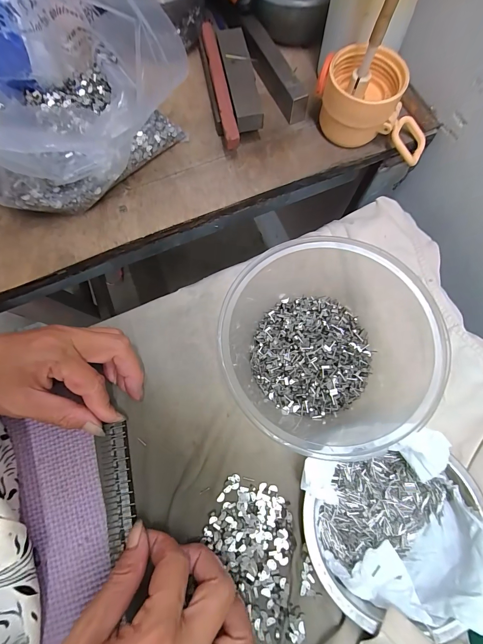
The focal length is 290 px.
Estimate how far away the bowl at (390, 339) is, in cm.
21.2
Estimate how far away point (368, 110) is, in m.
0.228
